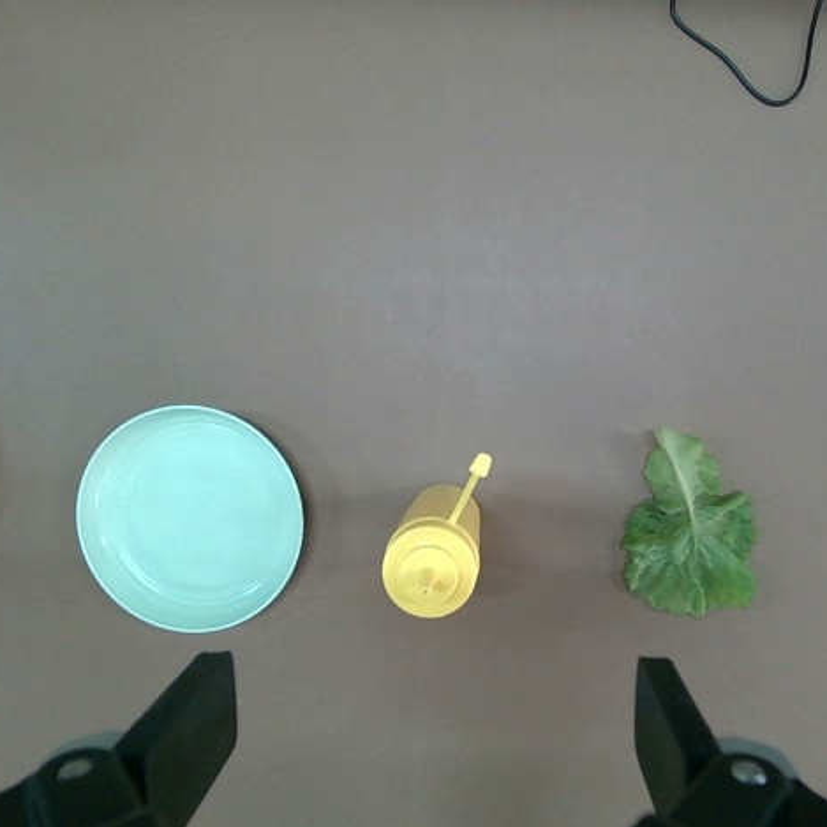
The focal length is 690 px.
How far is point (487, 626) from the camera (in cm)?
60.7
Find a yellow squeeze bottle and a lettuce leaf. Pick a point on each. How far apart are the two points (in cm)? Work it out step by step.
Yellow squeeze bottle: pixel (431, 568), depth ~ 42.9 cm
Lettuce leaf: pixel (688, 536), depth ~ 57.4 cm
Gap across the image ~ 20.5 cm
Depth gap = 57.4 - 42.9 = 14.5 cm
Distance = sqrt(gap across the image**2 + depth gap**2) = sqrt(20.5**2 + 14.5**2) = 25.1 cm
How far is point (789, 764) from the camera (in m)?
0.609
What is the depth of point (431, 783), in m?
0.619
